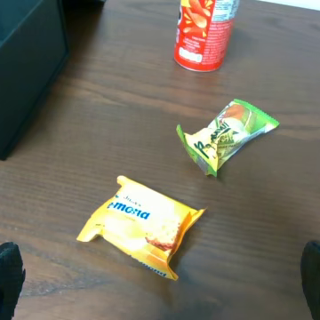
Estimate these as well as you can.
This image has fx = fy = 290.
How far does the camera sit from the orange packet located at x=140, y=225? No need to be exact. Tell me briefly.
About 8 in.
How far is the small red can located at x=204, y=35 displaced sideways from the gripper fingers? No need to be exact. Tell me briefly.
Estimate: 2 in right.
Along the gripper's pointing direction, would the green packet located at x=227, y=133 lie beyond a 4 in advance?
yes
For pointing straight at the small red can located at x=204, y=35, is the needed shift up or down in the camera frame? Tell me briefly.
Up, in the image.
Can you confirm the orange packet located at x=140, y=225 lies to the right of the end effector?
no
do i go right to grab the green packet located at x=227, y=133?
yes
